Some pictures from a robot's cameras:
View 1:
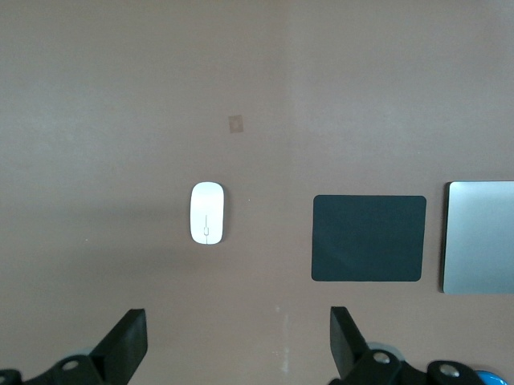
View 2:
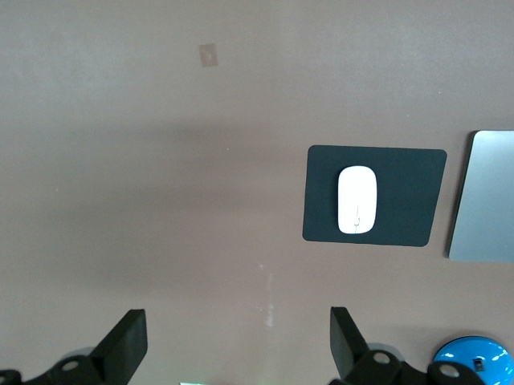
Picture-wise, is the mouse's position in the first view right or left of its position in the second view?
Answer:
left
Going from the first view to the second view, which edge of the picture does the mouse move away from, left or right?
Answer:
left
